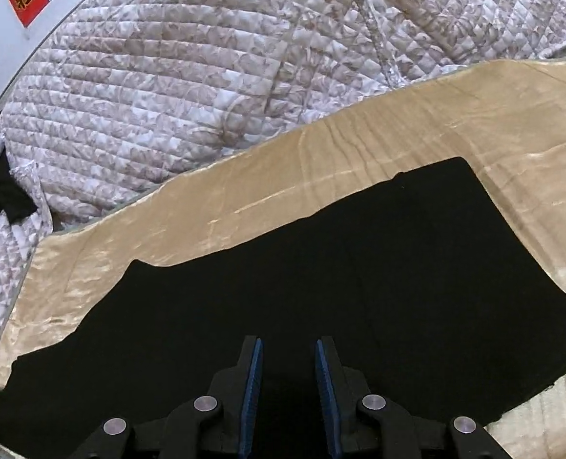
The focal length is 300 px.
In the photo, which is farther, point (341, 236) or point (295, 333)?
point (341, 236)

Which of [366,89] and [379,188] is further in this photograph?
[366,89]

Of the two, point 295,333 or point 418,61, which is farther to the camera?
point 418,61

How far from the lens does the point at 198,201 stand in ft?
1.235

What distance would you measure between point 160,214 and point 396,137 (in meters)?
0.324

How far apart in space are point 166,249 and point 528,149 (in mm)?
377

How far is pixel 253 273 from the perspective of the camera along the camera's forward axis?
0.198 meters

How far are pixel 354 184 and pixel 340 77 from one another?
0.277 meters

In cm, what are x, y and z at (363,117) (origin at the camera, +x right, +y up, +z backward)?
(10.0, 14.5, -35.3)

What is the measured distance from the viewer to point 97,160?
1.606 feet

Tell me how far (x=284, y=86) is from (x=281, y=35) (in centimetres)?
8.6

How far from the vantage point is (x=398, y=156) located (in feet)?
0.868

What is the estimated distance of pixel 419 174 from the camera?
189 mm

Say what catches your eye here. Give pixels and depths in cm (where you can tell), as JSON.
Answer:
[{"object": "quilted floral comforter", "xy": [239, 64], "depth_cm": 40.4}, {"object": "golden satin blanket", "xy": [533, 148]}]

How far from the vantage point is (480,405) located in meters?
0.088

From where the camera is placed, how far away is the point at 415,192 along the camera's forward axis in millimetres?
180

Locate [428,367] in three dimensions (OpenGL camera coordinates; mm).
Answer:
(64, -58, -110)

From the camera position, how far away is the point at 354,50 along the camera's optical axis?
40.5cm
